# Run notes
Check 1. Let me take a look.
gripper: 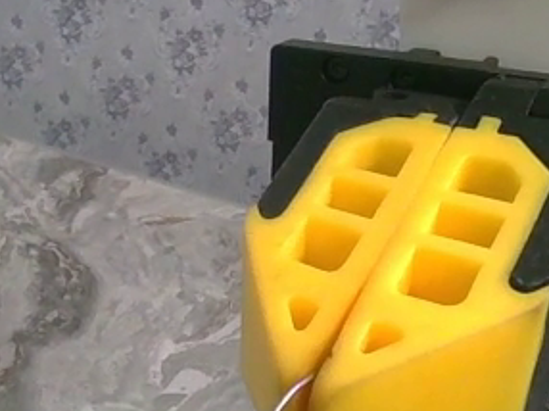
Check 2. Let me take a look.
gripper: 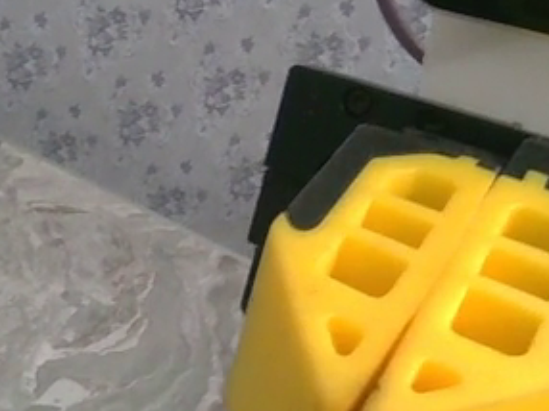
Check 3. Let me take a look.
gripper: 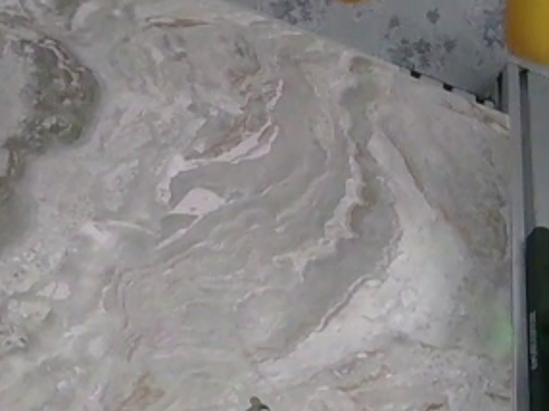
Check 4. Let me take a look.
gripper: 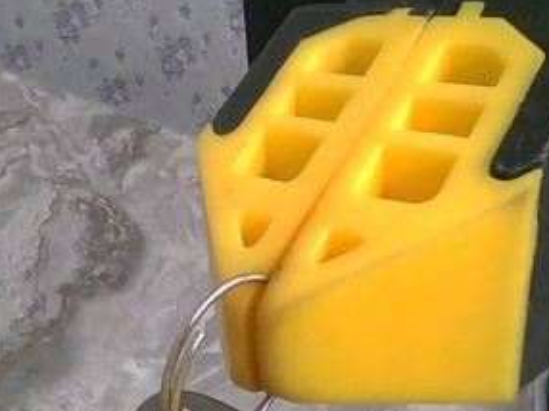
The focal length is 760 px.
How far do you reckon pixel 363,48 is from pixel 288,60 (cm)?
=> 1.2 centimetres
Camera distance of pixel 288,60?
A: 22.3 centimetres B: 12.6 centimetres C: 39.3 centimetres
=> B
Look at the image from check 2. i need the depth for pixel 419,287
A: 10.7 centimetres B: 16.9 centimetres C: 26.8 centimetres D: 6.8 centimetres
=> A
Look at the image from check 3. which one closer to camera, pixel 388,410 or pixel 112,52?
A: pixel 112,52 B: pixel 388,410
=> B
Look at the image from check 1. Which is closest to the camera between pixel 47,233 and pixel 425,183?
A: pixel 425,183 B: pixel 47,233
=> A
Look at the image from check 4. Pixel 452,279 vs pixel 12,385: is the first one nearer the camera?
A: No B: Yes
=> B
